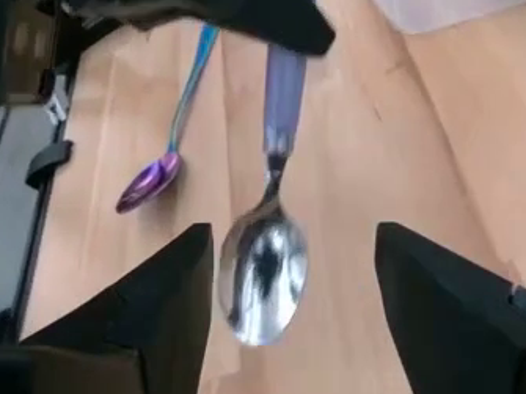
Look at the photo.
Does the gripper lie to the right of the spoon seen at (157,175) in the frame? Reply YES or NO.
YES
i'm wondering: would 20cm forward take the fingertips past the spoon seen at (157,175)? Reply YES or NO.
NO
